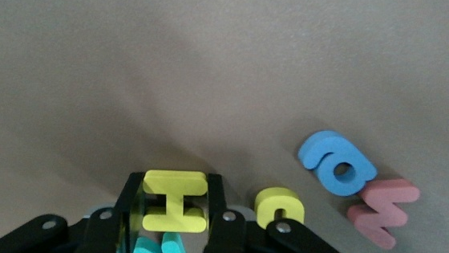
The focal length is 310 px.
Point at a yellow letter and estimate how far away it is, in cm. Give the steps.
Location: (177, 218)
Edge pixels: (174, 231), (175, 171)
Apparent span = √((175 − 174)² + (231 − 171)²) = 60 px
True span ≈ 3.1 cm
Depth = focal length × true span / apparent span = 310 × 3.1 / 60 = 16.0 cm
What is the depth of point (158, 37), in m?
0.14
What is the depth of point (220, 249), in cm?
9.1
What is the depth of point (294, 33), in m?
0.14
